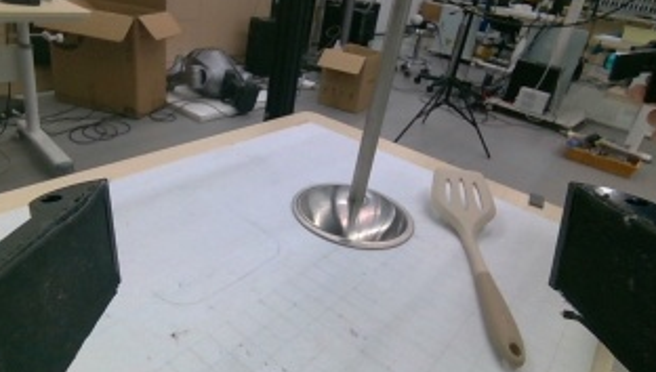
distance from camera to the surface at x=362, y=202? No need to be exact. 56 centimeters
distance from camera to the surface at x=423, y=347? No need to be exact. 39 centimeters
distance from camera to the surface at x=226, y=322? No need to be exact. 37 centimeters
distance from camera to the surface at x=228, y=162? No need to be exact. 63 centimeters
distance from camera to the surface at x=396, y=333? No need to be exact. 40 centimeters
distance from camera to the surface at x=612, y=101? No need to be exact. 378 centimeters
